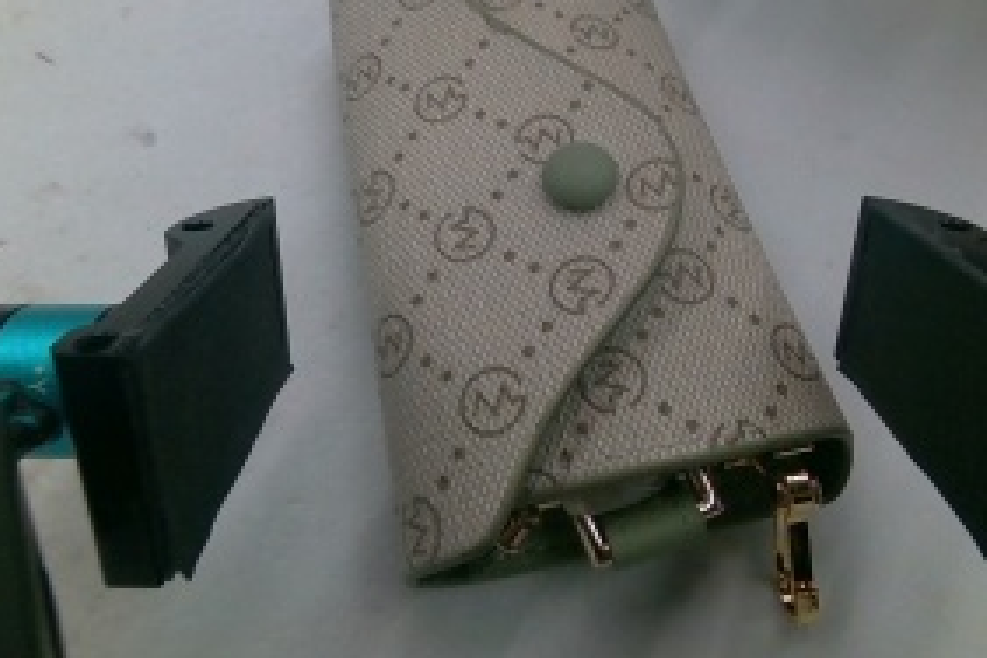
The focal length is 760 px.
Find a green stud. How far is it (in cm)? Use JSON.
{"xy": [579, 176], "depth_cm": 10.4}
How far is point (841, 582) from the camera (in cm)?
11.1
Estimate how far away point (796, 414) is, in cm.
9.7
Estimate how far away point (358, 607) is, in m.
0.11
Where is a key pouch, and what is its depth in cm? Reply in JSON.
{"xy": [568, 267], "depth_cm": 10.0}
